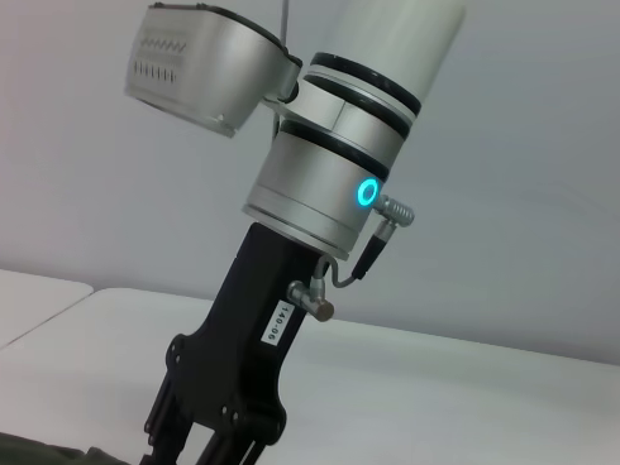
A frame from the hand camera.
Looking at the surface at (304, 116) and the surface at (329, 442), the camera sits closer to the surface at (304, 116).
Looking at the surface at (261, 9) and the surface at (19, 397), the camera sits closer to the surface at (19, 397).
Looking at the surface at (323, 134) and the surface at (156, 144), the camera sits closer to the surface at (323, 134).
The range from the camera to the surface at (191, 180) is 0.82 m.
